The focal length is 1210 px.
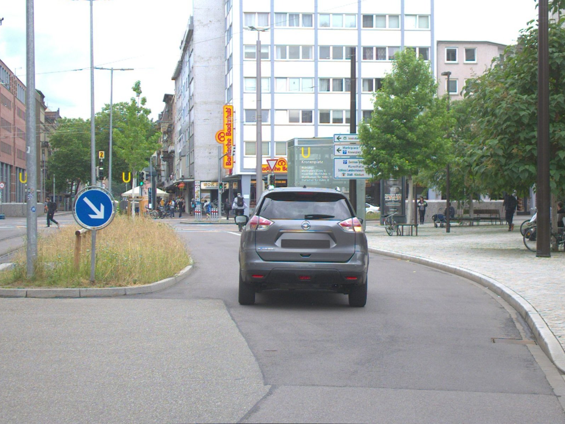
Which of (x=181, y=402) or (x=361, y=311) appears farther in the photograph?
(x=361, y=311)

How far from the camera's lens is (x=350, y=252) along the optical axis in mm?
15984

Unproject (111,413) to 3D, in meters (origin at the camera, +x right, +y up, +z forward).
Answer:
(-1.18, -1.37, 8.29)

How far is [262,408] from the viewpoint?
8604mm

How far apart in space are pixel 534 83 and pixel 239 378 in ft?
78.5

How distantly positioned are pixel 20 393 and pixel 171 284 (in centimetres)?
1084

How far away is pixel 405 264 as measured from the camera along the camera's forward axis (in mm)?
28649

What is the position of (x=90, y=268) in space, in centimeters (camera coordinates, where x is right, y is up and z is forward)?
(-309, -90, 1945)

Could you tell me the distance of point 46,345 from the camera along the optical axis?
39.7 feet

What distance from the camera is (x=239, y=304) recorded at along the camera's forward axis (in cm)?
1741

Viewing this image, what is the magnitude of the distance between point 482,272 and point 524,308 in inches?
251

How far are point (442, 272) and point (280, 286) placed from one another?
10218mm

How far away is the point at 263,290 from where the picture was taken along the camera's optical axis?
16.6m

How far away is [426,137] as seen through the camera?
4940 cm

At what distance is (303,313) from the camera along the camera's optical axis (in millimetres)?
16088

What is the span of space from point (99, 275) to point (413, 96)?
3265 centimetres

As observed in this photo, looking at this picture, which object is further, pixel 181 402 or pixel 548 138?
pixel 548 138

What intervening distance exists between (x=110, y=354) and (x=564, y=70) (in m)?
24.4

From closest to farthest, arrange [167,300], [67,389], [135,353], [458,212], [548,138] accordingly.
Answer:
[67,389], [135,353], [167,300], [548,138], [458,212]

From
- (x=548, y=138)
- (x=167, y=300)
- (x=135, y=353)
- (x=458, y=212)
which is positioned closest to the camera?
(x=135, y=353)

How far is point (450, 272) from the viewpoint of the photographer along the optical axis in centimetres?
2593

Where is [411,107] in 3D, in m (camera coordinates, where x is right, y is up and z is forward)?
(5.29, 4.27, 49.72)

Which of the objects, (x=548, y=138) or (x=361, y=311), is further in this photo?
(x=548, y=138)
